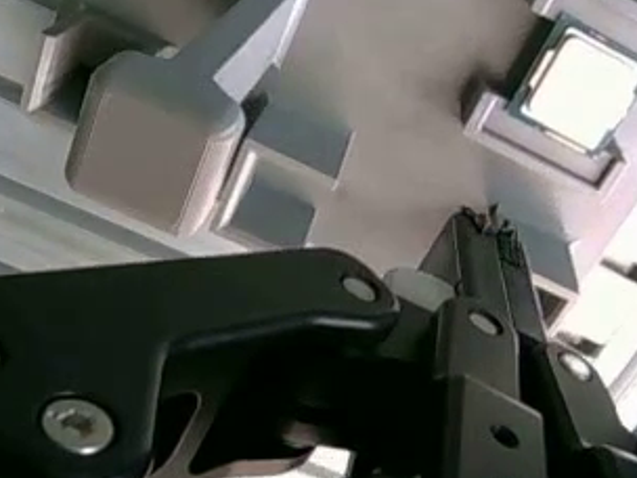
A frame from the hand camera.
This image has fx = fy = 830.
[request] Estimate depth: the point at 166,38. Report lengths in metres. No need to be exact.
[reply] 0.30 m or so.
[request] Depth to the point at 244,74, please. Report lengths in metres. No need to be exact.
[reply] The camera is 0.23 m from the point at 244,74.
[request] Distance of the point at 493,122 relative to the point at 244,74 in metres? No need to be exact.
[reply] About 0.10 m.
